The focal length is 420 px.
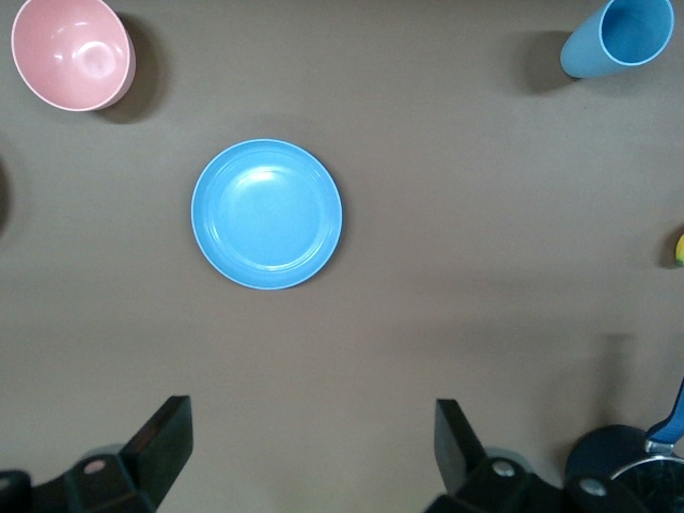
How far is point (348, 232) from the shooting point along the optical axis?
1.883 ft

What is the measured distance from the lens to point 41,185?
1.830ft

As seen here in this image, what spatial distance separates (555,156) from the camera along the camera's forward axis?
559 millimetres

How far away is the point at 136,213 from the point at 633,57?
2.156 ft

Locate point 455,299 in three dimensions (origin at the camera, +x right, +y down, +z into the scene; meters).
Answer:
(0.159, 0.060, 0.593)

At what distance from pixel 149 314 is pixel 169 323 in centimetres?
3.1

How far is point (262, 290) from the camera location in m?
0.587

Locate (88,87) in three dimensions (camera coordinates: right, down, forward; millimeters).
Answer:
(-329, -220, 525)

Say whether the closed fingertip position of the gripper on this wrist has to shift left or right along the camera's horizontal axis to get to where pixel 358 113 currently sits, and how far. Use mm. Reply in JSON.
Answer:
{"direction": "right", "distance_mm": 29}

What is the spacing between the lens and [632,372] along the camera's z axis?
0.617m

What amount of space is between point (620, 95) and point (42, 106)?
76.7 cm

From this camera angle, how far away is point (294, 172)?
552 mm

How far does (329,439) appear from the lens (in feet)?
2.068

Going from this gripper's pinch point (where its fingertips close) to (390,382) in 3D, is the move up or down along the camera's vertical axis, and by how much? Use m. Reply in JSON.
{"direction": "down", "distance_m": 0.124}

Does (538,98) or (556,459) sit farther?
(556,459)

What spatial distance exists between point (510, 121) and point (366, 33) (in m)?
0.222

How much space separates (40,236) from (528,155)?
2.239 ft

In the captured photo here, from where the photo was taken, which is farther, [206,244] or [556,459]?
[556,459]

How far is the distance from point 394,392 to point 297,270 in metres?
0.236

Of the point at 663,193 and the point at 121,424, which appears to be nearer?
the point at 663,193

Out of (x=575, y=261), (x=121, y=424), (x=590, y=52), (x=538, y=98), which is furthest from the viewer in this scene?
(x=121, y=424)

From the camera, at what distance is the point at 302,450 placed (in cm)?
63.3

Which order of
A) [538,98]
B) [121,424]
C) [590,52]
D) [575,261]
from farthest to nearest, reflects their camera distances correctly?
[121,424]
[575,261]
[538,98]
[590,52]

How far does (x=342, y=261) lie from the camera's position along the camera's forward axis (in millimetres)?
581

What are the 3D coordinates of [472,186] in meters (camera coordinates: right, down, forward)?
(0.175, -0.098, 0.565)

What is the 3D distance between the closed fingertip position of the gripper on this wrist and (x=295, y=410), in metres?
0.492

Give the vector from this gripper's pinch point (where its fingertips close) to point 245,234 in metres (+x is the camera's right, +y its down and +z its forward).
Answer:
(-0.125, -0.092, 0.401)
